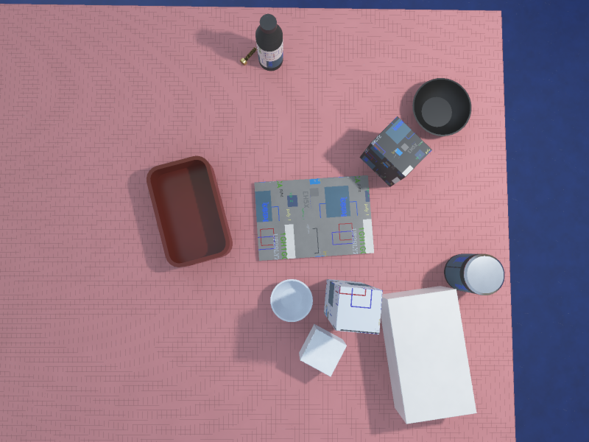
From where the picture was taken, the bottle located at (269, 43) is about 82.3 centimeters away.
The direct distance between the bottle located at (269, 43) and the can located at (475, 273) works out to 55.6 centimeters.
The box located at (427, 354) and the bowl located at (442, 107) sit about 49.6 centimeters from each other.
